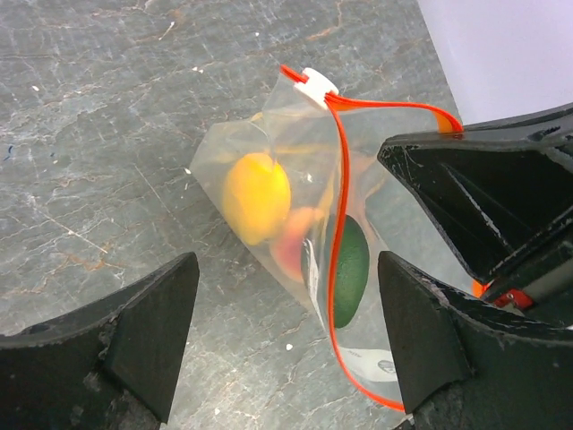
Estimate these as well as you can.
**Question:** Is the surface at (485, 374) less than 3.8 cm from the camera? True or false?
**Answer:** False.

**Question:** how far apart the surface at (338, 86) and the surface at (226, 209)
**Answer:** 26.2 cm.

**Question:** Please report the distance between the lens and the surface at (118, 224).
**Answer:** 33.8 cm.

